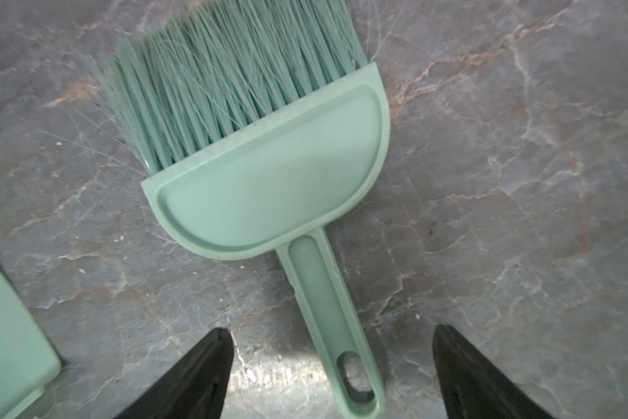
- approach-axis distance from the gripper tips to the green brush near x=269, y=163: 2 in
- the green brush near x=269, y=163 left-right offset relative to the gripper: 1 in to the left
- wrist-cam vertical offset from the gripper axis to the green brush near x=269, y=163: 2 in up
